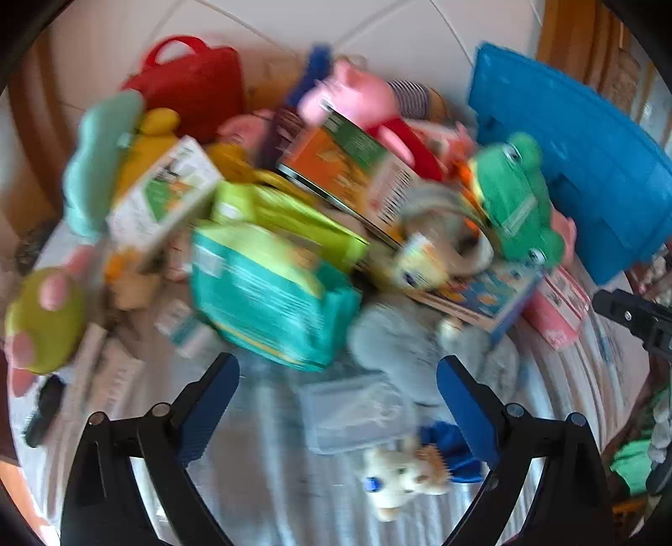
What's the depth of the surface at (222, 428) in this frame in inches? -> 7.5
Figure out whether the surface at (511, 123) or the surface at (489, 256) is nearer the camera. -> surface at (489, 256)
The surface at (312, 192) is how far from the camera in inches? -> 9.0
